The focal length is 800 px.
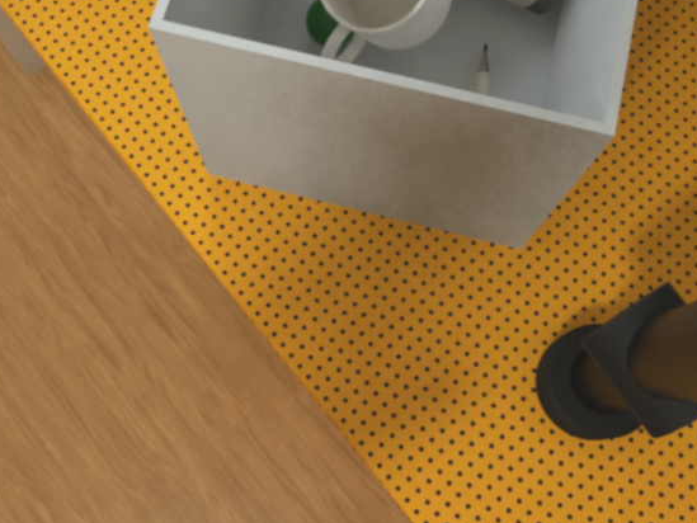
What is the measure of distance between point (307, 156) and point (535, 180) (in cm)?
15.9

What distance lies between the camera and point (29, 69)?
59.29 inches

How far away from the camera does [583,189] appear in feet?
2.142

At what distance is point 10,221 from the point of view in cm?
144.6

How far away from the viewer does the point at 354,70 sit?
0.433 metres

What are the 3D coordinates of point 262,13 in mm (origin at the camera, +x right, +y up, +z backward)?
(-73, 210, -674)

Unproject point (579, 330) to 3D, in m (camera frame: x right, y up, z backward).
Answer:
(0.170, -0.051, -0.587)

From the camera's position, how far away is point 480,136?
46.5cm

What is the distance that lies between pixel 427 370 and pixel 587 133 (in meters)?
0.246

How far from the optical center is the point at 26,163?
1.476 meters

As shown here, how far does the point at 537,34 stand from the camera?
686mm

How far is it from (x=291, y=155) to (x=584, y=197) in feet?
0.818

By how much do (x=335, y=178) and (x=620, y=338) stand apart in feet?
0.773

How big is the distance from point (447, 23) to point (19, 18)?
368 mm

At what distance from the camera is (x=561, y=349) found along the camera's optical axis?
0.582 m

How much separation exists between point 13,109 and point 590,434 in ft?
4.264

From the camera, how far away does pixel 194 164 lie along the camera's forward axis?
0.652 meters

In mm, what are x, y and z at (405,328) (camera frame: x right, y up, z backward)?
(44, -52, -620)
